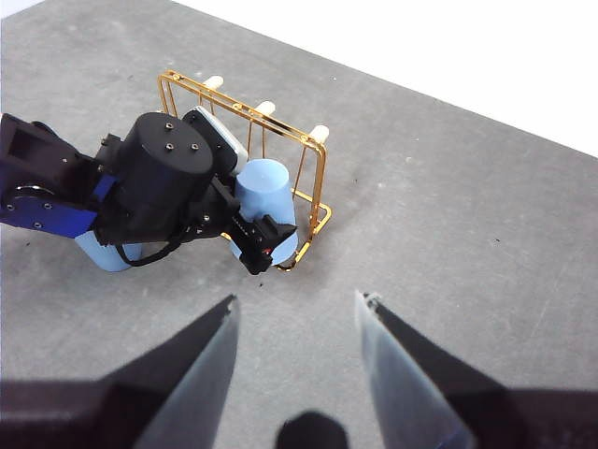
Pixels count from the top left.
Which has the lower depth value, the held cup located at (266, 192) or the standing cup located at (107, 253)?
Should be the held cup.

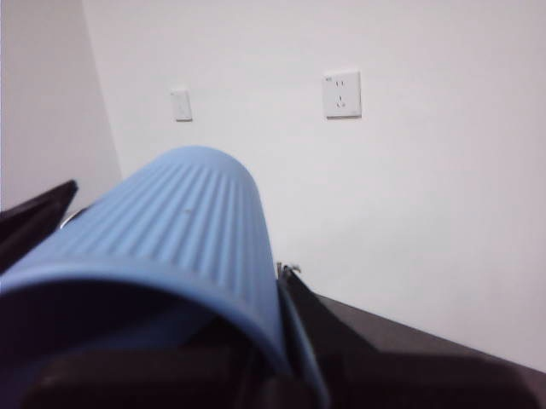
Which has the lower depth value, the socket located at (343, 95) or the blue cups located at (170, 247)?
Should be the blue cups.

